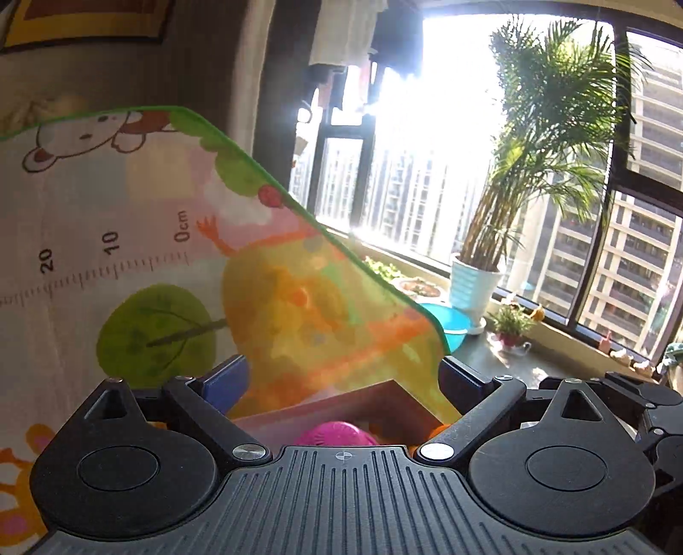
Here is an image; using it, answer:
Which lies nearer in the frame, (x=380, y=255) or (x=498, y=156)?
(x=498, y=156)

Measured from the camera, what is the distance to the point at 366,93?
2221mm

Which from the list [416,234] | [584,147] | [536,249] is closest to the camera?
[584,147]

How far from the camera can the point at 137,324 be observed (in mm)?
330

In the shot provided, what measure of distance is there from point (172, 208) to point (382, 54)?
1.99m

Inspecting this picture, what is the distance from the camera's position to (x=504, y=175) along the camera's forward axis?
1.53m

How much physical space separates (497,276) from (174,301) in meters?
1.69

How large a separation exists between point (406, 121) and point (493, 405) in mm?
2610

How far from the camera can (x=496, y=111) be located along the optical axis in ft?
5.68

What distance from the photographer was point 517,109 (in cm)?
140.8

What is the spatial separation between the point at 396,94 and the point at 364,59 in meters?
0.94

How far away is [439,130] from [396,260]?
1.07 m

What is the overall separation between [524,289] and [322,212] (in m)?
2.09

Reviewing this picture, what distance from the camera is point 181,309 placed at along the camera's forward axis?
0.36 m

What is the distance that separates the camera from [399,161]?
2473 millimetres

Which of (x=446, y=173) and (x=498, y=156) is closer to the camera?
(x=498, y=156)

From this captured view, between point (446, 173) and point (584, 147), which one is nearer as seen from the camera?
point (584, 147)

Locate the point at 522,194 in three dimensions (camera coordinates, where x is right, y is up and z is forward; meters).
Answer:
(1.005, 0.490, 1.533)

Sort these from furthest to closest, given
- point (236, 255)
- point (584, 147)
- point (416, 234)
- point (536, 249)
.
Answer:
point (416, 234) > point (536, 249) > point (584, 147) > point (236, 255)

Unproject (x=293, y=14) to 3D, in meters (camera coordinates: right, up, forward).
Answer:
(-0.150, 0.820, 0.716)

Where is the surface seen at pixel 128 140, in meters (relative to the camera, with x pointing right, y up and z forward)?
(-0.315, 0.208, 0.360)

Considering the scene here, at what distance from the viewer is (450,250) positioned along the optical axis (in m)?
2.29

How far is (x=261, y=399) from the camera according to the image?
36.3cm
